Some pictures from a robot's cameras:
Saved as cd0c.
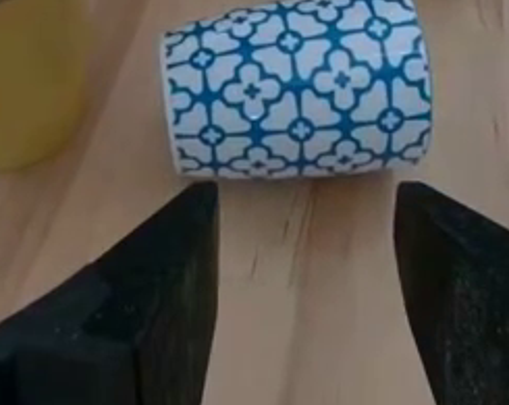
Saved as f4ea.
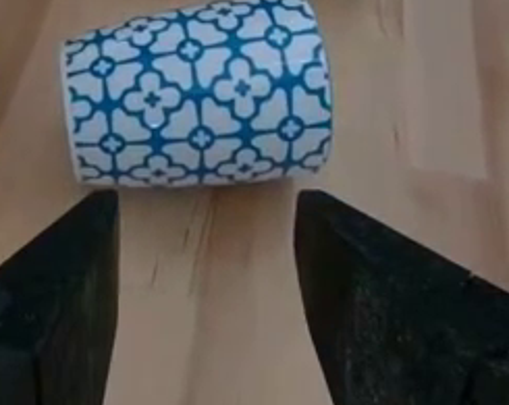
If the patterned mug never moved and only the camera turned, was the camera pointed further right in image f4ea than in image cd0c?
yes

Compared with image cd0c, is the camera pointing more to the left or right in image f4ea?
right

